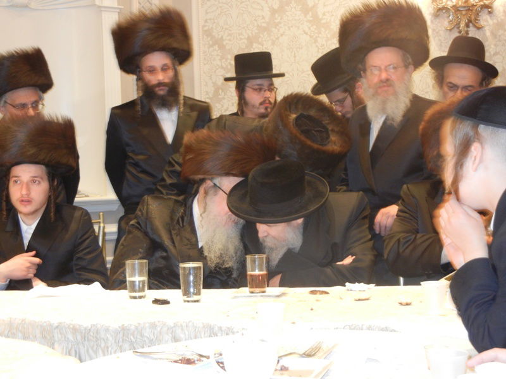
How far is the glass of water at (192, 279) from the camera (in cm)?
312.7
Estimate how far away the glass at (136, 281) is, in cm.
321.7
